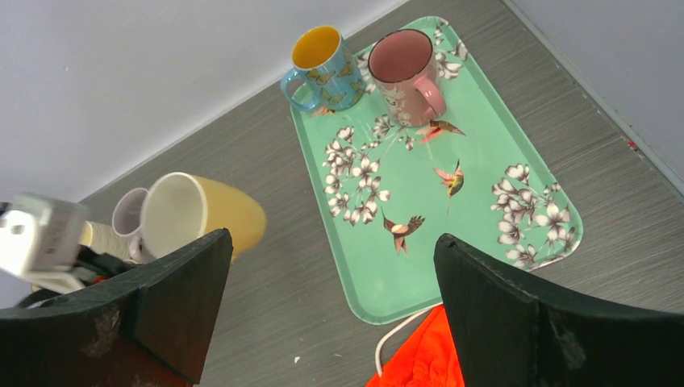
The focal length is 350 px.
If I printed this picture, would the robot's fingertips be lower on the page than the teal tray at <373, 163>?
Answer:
Yes.
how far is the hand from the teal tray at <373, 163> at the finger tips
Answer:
About 0.415 m.
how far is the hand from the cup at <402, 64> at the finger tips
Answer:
About 0.396 m.
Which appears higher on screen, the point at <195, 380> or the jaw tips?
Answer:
The jaw tips.
